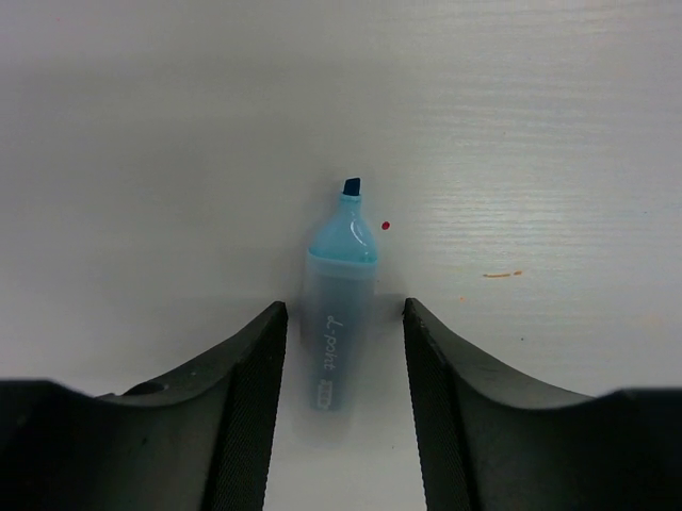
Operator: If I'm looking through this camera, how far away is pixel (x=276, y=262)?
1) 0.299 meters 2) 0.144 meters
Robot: 2) 0.144 meters
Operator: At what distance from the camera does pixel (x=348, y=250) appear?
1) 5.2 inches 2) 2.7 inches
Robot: 1) 5.2 inches
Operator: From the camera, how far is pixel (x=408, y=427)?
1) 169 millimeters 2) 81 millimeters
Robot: 1) 169 millimeters
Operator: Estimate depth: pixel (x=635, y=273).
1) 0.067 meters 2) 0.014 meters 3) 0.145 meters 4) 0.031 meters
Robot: 3) 0.145 meters
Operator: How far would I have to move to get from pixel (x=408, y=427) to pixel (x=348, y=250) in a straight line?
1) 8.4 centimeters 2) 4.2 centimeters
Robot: 1) 8.4 centimeters
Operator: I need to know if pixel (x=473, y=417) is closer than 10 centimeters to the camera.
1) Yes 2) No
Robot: 1) Yes
